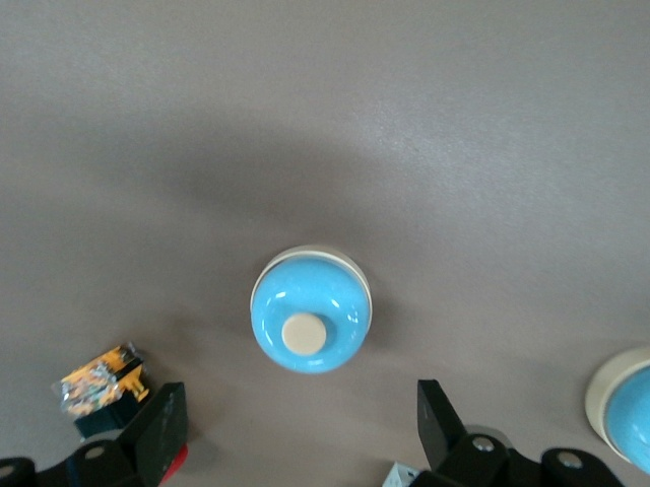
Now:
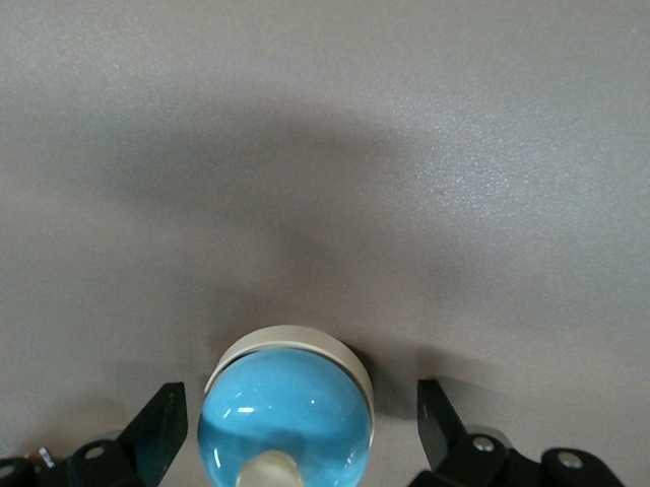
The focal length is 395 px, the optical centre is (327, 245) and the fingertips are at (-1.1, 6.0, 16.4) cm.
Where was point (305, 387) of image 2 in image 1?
[326, 278]
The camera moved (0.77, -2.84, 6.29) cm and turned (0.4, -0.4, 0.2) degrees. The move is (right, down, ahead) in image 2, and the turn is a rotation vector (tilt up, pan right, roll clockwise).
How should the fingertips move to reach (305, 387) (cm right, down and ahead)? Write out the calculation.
In image 1: (326, 278)
Lens distortion: small
With the camera's turn undone = (326, 278) rotated by (-0.4, 0.4, -0.2) degrees = (329, 281)
Shift in y = 281 - 387 = -106 px
Pixels from centre = 281 - 245 = 36 px
Depth = (focal length · move down - pixels from centre · move ahead) / shift = (395 · (-2.84) - 36 · 6.29) / (-106) = (-1121.8 - 226.44) / (-106) = -1348.24 / (-106) = 12.7 cm
Right of the camera = (x - centre x) · depth / focal length = (305 - 327) · 12.7 / 395 = -0.7 cm
Down from the camera = (y - centre y) · depth / focal length = (387 - 245) · 12.7 / 395 = 4.6 cm
Offset = (right, down, depth) - fingertips = (-0.7, 4.6, 12.7) - (-1.1, 6.0, 16.4) = (0.4, -1.4, -3.7) cm
Between the fingers? maybe
